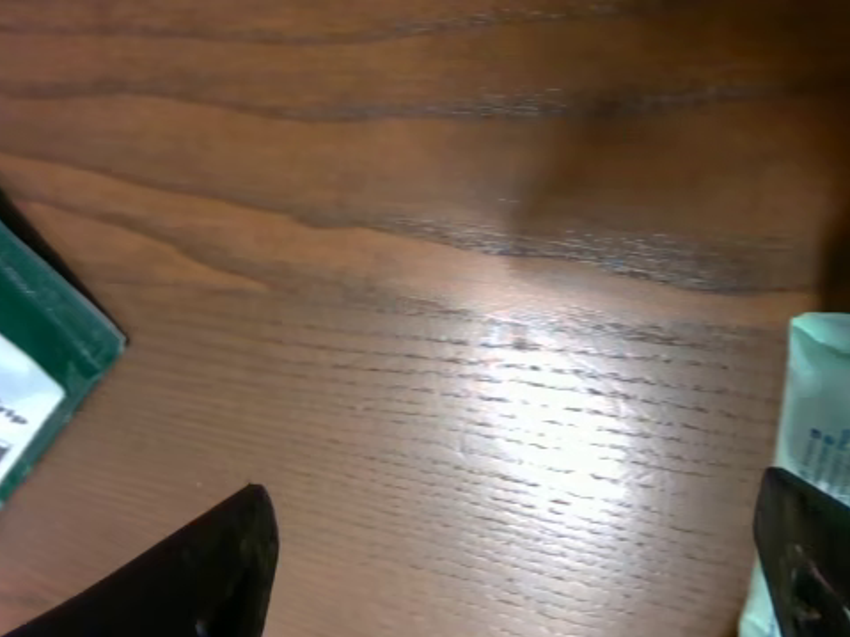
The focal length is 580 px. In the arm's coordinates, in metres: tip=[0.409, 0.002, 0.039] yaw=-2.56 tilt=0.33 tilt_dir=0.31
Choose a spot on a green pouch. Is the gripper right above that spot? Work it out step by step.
Green pouch: pixel (31, 343)
Spot straight below the gripper: (570, 396)
Offset right in the picture ≈ -0.189 m
Offset up in the picture ≈ -0.010 m, after correcting for the viewing angle (in raw pixels, the point is above the landing spot)
Picture right, in the arm's axes = (cos(yaw), sin(yaw)) = (cos(-2.56), sin(-2.56)) = (-0.836, -0.549)
Picture up, in the arm's axes = (-sin(yaw), cos(yaw)) = (0.549, -0.836)
Move = offset right × picture right + offset up × picture up = -0.189 × (-0.836, -0.549) + (-0.010) × (0.549, -0.836) = (0.153, 0.112) m
New position = tip + move = (0.409, 0.002) + (0.153, 0.112) = (0.562, 0.114) m
Distance to move = √(0.153² + 0.112²) = 0.190 m
Lined up (within 0.02 m)? 0.190 ≥ 0.02, so no
